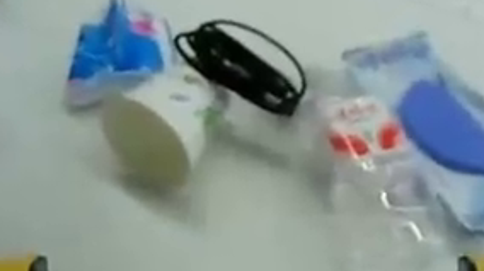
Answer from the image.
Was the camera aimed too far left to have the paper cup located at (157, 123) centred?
no
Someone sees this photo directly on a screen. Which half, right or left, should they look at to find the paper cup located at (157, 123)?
left
